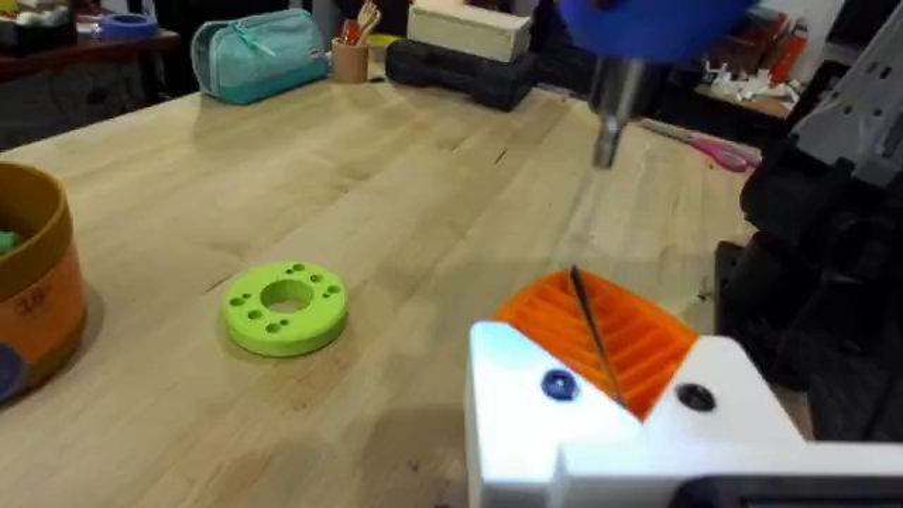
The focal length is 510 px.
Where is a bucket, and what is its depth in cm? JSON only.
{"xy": [30, 282], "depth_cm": 26.9}
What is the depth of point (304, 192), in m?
0.53
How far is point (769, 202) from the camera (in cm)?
38.9
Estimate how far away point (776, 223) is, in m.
0.39
